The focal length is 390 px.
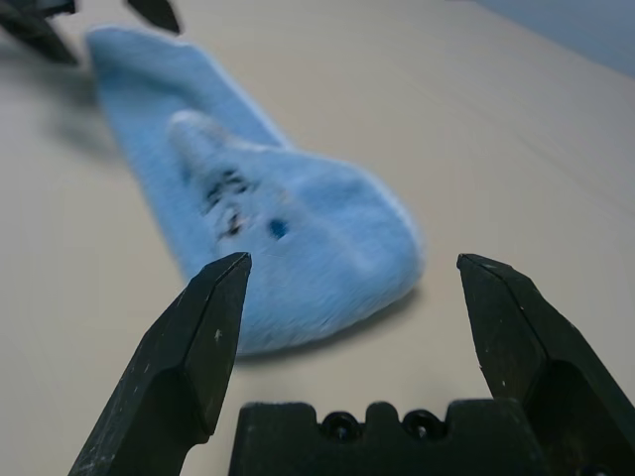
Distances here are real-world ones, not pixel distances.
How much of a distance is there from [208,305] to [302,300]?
0.331 ft

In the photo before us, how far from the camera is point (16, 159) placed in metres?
0.233

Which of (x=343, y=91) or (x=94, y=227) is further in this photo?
(x=343, y=91)

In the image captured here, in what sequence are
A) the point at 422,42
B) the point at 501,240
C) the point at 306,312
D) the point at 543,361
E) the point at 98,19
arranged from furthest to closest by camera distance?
the point at 422,42 → the point at 98,19 → the point at 501,240 → the point at 306,312 → the point at 543,361

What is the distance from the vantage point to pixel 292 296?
0.615ft

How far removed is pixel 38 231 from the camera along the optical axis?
0.654ft

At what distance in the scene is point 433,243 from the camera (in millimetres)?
266

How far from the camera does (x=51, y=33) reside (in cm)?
24.2

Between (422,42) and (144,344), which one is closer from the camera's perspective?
(144,344)

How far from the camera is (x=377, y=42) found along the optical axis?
22.67 inches

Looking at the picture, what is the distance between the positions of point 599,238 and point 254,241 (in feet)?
0.968

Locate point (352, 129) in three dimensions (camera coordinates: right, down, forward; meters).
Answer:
(0.038, -0.098, 0.359)

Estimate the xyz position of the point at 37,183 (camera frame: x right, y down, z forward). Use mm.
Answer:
(-156, -30, 222)

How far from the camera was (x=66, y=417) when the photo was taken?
144 millimetres

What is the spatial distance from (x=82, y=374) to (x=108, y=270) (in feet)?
0.178

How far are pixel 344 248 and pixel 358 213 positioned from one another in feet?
0.094

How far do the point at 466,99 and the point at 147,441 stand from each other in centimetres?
51.8

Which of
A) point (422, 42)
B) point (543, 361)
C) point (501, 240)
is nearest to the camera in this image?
point (543, 361)

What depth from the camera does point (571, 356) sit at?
75mm

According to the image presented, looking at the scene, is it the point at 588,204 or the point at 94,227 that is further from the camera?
the point at 588,204

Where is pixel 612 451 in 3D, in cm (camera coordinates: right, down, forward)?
(5.0, 3.6, 6.5)

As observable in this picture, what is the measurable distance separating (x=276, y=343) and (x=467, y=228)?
0.178m

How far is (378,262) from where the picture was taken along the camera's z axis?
0.702ft
